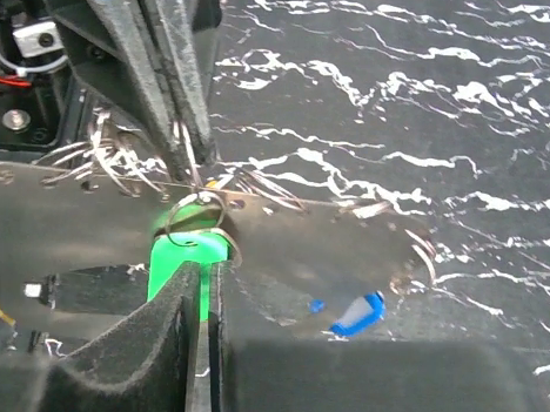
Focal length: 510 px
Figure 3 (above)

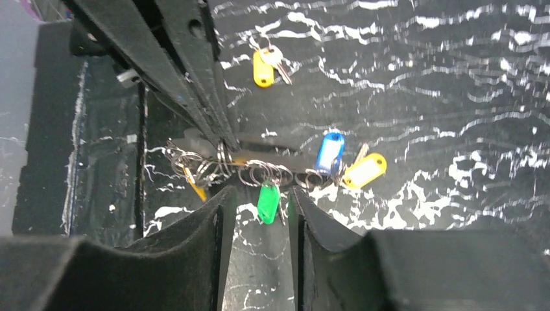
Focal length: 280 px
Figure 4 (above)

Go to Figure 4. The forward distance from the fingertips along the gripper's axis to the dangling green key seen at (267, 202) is 6 centimetres.
